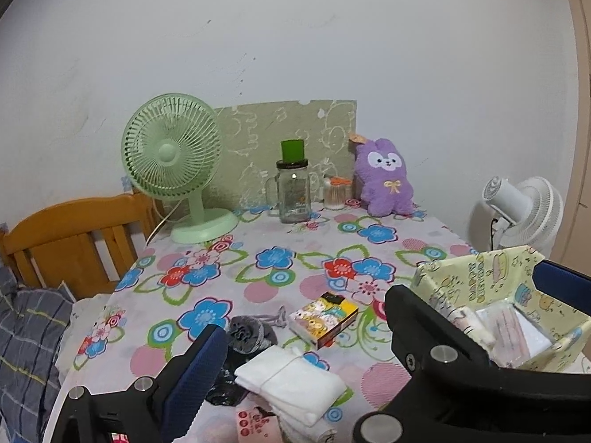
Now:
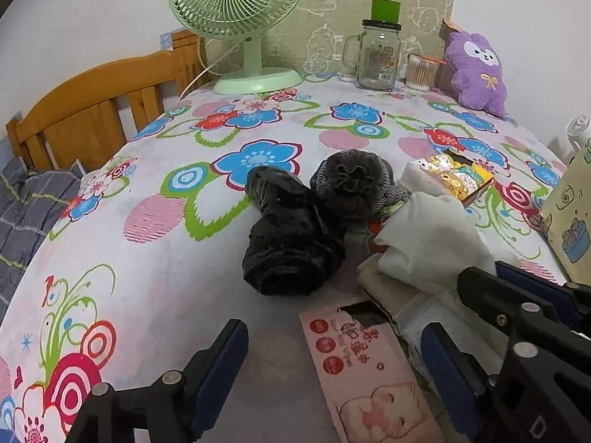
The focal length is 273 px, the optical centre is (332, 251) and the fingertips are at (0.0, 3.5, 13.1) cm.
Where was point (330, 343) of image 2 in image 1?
[246, 422]
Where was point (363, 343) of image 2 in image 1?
[260, 424]
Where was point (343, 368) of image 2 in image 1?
[249, 434]
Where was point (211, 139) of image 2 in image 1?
[174, 297]
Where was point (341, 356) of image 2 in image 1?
[249, 429]
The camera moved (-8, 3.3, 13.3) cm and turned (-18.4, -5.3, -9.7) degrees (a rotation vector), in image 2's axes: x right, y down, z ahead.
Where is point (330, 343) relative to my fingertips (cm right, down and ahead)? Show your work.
Match in image 1: (246, 422)
Lens distortion: too large to triangulate
Depth ≈ 11.9 cm
Right of the camera ≈ -0.1 cm
Down from the camera ≈ 4.2 cm
From the fingertips = (right, down, depth) − fingertips = (-0.1, 4.2, 11.9) − (0.0, 3.5, 13.1) = (-0.1, 0.7, -1.2) cm
Is that point where the fingertips would close? yes
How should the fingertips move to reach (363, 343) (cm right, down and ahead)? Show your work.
Match in image 1: (260, 424)
Lens distortion: too large to triangulate
Depth ≈ 11.9 cm
Right of the camera ≈ 1.4 cm
Down from the camera ≈ 4.2 cm
From the fingertips = (right, down, depth) − fingertips = (1.4, 4.2, 11.9) − (0.0, 3.5, 13.1) = (1.4, 0.7, -1.2) cm
Is that point where the fingertips would close? yes
